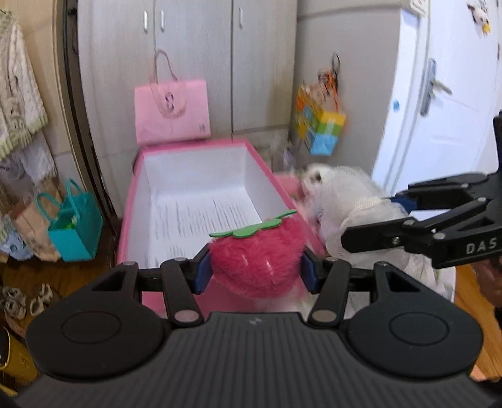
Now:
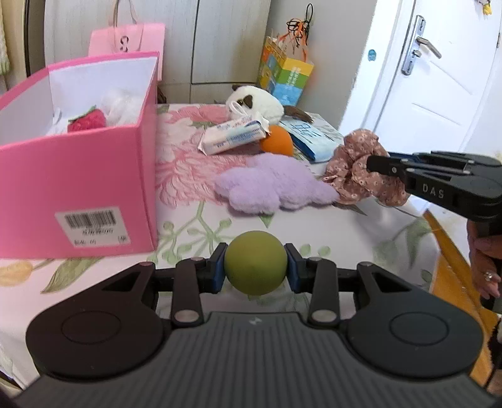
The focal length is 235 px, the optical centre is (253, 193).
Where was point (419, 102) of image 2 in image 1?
[435, 135]
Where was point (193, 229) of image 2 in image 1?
hidden
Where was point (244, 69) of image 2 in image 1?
[278, 113]
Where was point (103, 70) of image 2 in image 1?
[199, 157]
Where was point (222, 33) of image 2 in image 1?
[256, 83]
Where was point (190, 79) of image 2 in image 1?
[231, 127]
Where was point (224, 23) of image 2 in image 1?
[257, 73]
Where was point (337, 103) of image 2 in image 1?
[369, 150]
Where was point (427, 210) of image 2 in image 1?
hidden
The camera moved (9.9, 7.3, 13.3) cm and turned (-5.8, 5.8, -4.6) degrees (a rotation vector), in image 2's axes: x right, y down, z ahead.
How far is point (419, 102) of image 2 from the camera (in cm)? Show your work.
In image 1: (435, 135)
Lens distortion: too large to triangulate
Estimated depth ≈ 64.8 cm
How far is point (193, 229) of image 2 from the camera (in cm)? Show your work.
In image 1: hidden, so can't triangulate
Estimated depth ≈ 19.7 cm
